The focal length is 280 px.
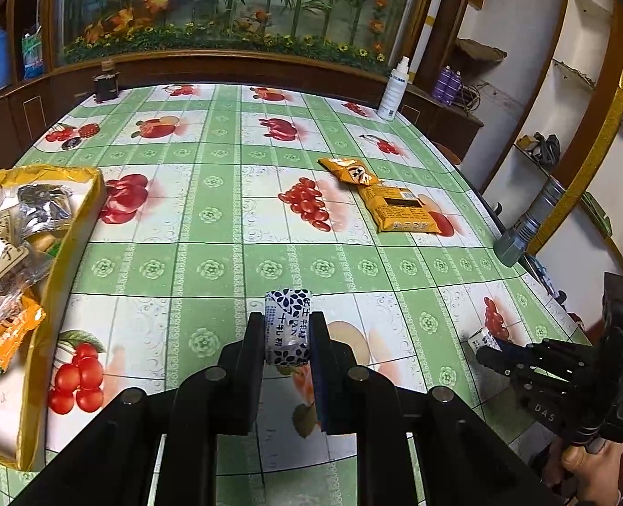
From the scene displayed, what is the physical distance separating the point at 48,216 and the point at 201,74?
3.721 feet

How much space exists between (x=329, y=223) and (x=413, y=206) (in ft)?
0.408

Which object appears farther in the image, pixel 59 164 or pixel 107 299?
pixel 59 164

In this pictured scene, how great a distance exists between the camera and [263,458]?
0.142 meters

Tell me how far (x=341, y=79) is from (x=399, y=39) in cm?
44.1

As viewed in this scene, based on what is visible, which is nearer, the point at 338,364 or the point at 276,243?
the point at 338,364

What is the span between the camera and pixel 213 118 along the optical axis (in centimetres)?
41.7

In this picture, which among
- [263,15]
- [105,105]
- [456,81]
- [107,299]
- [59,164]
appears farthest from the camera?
[456,81]

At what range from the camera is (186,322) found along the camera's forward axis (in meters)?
0.190

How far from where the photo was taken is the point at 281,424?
16.1 centimetres

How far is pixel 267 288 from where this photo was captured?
9.08 inches

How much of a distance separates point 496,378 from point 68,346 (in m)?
0.390

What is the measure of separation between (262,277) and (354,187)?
200 millimetres

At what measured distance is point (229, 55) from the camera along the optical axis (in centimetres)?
94.5

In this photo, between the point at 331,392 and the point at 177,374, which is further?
the point at 177,374

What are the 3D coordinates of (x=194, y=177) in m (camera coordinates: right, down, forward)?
(-0.138, -0.091, 0.303)

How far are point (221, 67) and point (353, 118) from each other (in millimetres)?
826

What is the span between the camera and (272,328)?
0.389 feet

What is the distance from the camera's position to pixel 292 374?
0.187 metres

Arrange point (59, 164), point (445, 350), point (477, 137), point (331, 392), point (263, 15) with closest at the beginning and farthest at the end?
1. point (331, 392)
2. point (445, 350)
3. point (59, 164)
4. point (263, 15)
5. point (477, 137)

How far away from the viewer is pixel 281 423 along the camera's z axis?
0.529 ft

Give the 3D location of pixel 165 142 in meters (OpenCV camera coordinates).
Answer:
(-0.209, -0.160, 0.340)

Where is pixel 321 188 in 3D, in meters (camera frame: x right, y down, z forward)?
(0.013, -0.081, 0.344)
